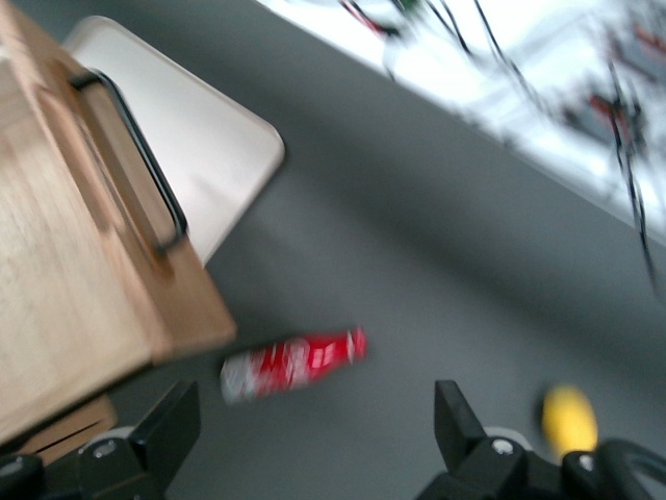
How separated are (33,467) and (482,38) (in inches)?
25.51

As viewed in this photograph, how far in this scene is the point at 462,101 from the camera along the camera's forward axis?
1.835ft

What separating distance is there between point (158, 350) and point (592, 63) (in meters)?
0.640

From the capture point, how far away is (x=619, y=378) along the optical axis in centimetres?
52.3

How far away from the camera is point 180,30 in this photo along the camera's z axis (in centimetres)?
59.7

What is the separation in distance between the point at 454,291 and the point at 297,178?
0.269 m

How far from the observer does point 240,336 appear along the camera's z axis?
0.562 metres

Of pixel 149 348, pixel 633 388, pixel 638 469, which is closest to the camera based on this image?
pixel 638 469

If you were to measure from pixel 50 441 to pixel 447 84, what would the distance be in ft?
2.204

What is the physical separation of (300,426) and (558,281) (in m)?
0.401

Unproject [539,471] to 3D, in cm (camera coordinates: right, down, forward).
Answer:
(4.8, 5.2, 9.4)

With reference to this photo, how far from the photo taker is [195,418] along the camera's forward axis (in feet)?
0.457

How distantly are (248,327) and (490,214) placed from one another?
0.371 metres

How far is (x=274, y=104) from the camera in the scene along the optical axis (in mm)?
580

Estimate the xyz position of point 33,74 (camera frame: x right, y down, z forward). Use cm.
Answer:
(-20.0, -11.6, 26.2)

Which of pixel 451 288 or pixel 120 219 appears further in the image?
pixel 451 288

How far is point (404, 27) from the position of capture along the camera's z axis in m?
0.572

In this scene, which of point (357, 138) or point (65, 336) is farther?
point (357, 138)

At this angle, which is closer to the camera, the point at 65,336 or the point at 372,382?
the point at 65,336

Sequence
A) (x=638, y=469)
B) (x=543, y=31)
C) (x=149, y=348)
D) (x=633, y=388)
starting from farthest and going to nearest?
(x=543, y=31) → (x=633, y=388) → (x=149, y=348) → (x=638, y=469)

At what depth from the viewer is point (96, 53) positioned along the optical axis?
0.602 metres

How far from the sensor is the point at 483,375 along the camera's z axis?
53.5 cm

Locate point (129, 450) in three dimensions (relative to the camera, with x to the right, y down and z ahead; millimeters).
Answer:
(-51, 49, 98)
